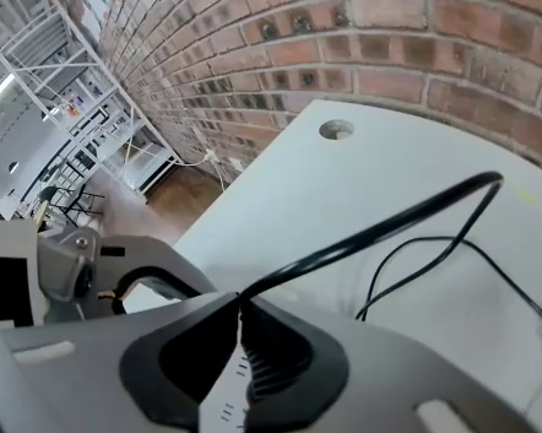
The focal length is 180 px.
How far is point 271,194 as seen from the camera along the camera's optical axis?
257mm

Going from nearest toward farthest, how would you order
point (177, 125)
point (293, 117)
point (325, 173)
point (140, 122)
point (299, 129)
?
point (325, 173) < point (299, 129) < point (293, 117) < point (177, 125) < point (140, 122)

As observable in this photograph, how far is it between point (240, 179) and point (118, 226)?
2.173 m

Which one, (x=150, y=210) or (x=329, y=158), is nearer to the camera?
(x=329, y=158)

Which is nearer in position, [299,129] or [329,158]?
[329,158]

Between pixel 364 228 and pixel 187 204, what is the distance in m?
1.543

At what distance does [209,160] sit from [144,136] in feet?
5.804

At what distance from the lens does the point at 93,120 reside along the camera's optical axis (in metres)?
2.332

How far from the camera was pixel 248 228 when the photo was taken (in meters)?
0.238

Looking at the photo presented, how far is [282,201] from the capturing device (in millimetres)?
246

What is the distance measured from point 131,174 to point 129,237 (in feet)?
7.481

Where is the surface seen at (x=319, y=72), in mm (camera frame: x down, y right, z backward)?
(-276, 103, -302)

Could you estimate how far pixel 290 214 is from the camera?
0.764 ft

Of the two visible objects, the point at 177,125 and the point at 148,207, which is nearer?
the point at 177,125

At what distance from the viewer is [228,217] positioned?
0.841 ft

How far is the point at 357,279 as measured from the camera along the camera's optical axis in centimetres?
17.3

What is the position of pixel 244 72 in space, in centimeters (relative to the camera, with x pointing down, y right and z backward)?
(-37.4, -5.9, -40.1)

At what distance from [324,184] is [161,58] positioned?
818mm

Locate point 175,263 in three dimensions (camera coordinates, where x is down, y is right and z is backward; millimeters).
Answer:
(37, -71, -128)

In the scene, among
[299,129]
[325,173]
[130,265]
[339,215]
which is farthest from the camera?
[299,129]

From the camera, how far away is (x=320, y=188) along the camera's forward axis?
9.45 inches

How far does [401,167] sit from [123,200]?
2670mm

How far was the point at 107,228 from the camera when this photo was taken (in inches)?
68.20
